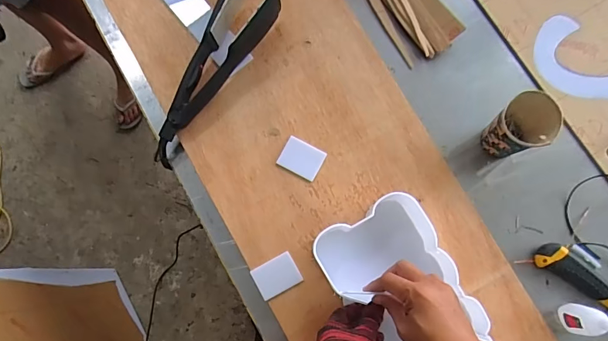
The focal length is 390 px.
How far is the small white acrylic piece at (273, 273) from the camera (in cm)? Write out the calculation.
Edge pixels: (257, 287), (296, 265)
Actual size: about 6.7 cm
Size in the image = sqrt((296 - 257)^2 + (287 - 265)^2) = 45 px
Distance from the camera = focal length * actual size / size in the image = 390 * 6.7 / 45 = 58.1 cm
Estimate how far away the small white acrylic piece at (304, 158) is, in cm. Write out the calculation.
Edge pixels: (282, 148), (320, 168)
Actual size: about 6.5 cm
Size in the image = sqrt((320 - 282)^2 + (168 - 148)^2) = 43 px
Distance from the camera = focal length * actual size / size in the image = 390 * 6.5 / 43 = 59.0 cm
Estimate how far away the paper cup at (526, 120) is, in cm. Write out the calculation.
Edge pixels: (492, 157), (551, 97)
Actual size: about 12.0 cm
Size in the image = sqrt((551 - 492)^2 + (157 - 97)^2) = 84 px
Distance from the camera = focal length * actual size / size in the image = 390 * 12.0 / 84 = 55.7 cm
